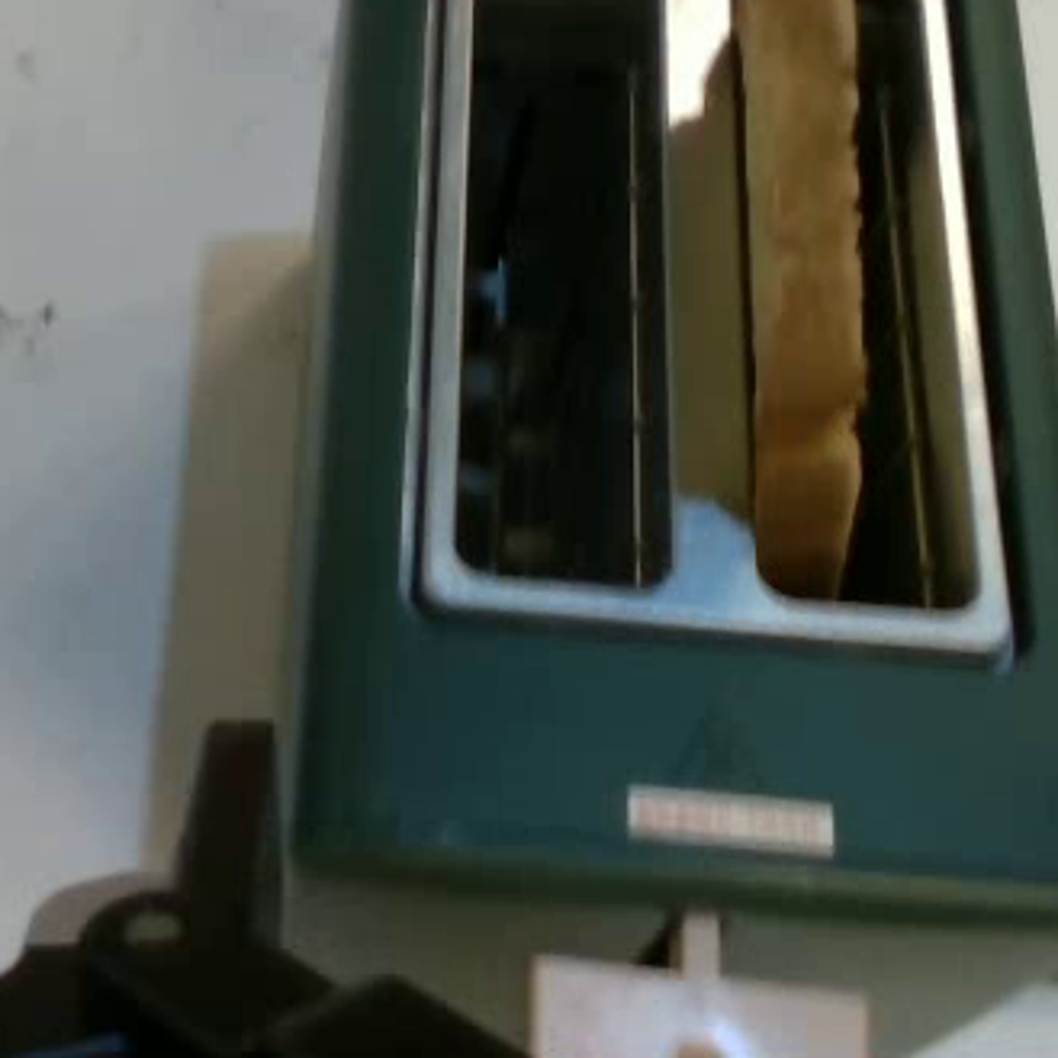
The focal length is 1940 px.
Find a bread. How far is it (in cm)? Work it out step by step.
Position in the image: (799, 30)
Edge pixels: (751, 266), (858, 262)
Size in the image = sqrt((858 - 751)^2 + (266 - 262)^2) = 107 px
Actual size: about 1.6 cm
Depth = focal length * actual size / size in the image = 1940 * 1.6 / 107 = 29.0 cm
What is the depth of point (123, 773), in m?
0.445
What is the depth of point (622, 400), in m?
0.350
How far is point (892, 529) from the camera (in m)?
0.338
